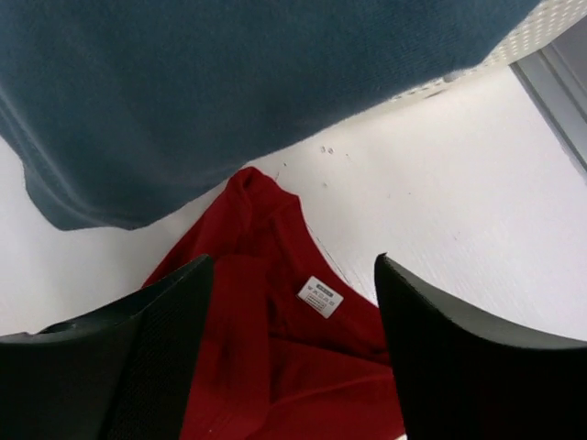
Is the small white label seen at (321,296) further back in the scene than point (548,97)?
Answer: No.
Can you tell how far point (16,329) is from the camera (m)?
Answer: 0.227
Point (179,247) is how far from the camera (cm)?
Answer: 24.4
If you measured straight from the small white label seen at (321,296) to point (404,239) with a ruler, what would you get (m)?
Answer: 0.081
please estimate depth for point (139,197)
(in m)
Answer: 0.138
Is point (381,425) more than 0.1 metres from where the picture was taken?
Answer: Yes.
